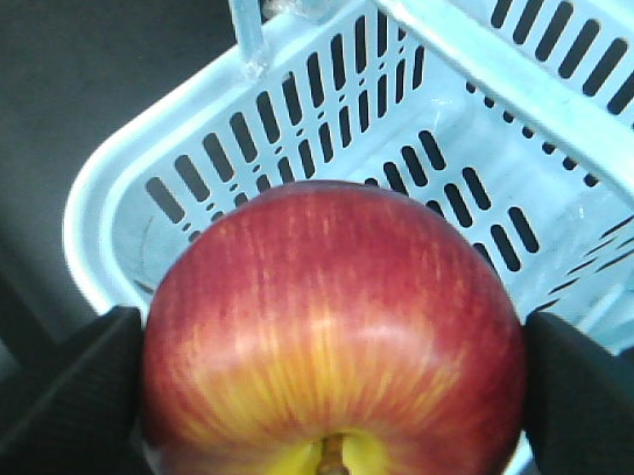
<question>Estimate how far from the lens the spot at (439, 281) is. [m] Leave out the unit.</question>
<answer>0.110</answer>
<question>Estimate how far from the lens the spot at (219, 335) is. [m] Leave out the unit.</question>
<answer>0.104</answer>
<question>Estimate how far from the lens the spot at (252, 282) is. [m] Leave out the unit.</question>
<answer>0.109</answer>
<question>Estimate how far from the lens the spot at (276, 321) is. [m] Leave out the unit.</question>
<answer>0.104</answer>
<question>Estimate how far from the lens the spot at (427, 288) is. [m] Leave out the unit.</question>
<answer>0.108</answer>
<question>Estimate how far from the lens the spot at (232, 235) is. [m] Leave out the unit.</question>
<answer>0.117</answer>
